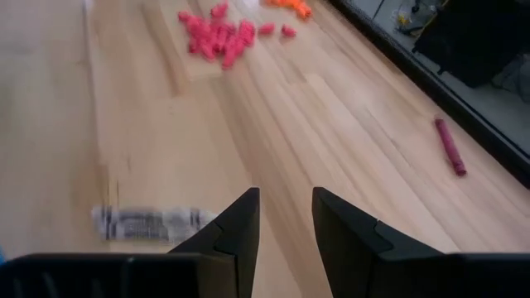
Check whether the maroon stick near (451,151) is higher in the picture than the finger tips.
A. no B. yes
B
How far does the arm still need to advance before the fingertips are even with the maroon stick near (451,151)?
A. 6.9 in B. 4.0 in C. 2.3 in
A
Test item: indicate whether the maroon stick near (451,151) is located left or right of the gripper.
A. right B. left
A
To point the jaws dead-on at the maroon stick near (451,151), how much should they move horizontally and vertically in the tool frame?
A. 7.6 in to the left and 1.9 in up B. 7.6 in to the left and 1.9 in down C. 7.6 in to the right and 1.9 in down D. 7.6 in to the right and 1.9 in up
C
